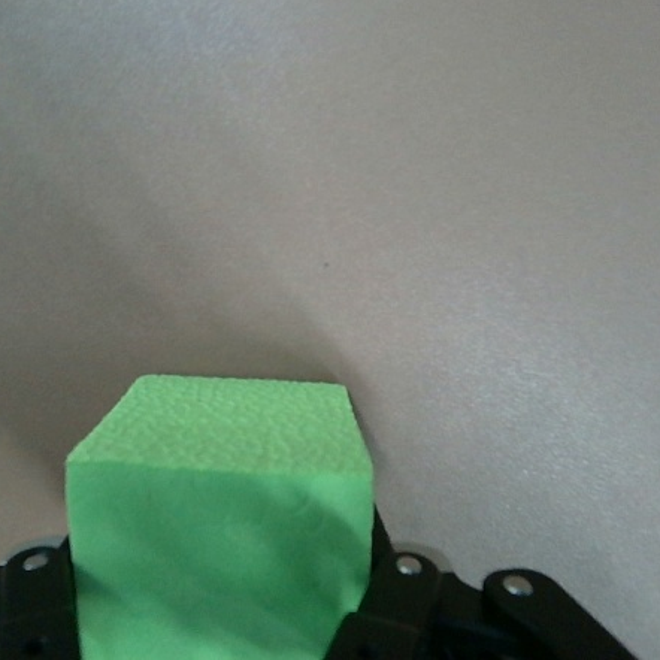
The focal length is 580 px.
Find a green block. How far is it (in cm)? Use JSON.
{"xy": [221, 492], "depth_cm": 10.8}
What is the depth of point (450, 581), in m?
0.117
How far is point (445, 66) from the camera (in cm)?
15.4
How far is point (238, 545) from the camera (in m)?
0.110
